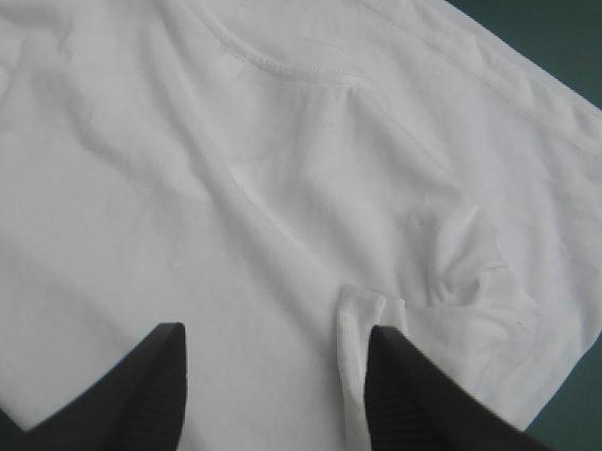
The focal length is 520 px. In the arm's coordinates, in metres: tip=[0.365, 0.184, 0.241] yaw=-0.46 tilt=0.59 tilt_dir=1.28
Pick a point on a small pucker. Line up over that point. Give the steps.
Small pucker: pixel (440, 282)
Where the gripper would land: (303, 350)
Gap right in the image ≈ 0.069 m
Gap up in the image ≈ 0.036 m
Image right, in the arm's axes = (cos(yaw), sin(yaw)) = (cos(-0.46), sin(-0.46)) = (0.896, -0.444)
Image up, in the arm's axes = (-sin(yaw), cos(yaw)) = (0.444, 0.896)
Move = gap right × image right + gap up × image up = 0.069 × (0.896, -0.444) + 0.036 × (0.444, 0.896) = (0.078, 0.002) m
Target = tip + move = (0.365, 0.184) + (0.078, 0.002) = (0.443, 0.186) m
Distance to move = √(0.078² + 0.002²) = 0.078 m
Lined up before the move (within 0.02 m)? 0.078 ≥ 0.02, so no
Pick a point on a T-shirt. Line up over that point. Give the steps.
T-shirt: pixel (199, 154)
Where the gripper would land: (303, 350)
Gap right in the image ≈ -0.063 m
Gap up in the image ≈ 0.111 m
Image right, in the arm's axes = (cos(yaw), sin(yaw)) = (cos(-0.46), sin(-0.46)) = (0.896, -0.444)
Image up, in the arm's axes = (-sin(yaw), cos(yaw)) = (0.444, 0.896)
Move = gap right × image right + gap up × image up = -0.063 × (0.896, -0.444) + 0.111 × (0.444, 0.896) = (-0.007, 0.127) m
Target = tip + move = (0.365, 0.184) + (-0.007, 0.127) = (0.358, 0.311) m
Distance to move = √((-0.007)² + 0.127²) = 0.127 m
Lined up before the move (within 0.02 m)? 0.127 ≥ 0.02, so no
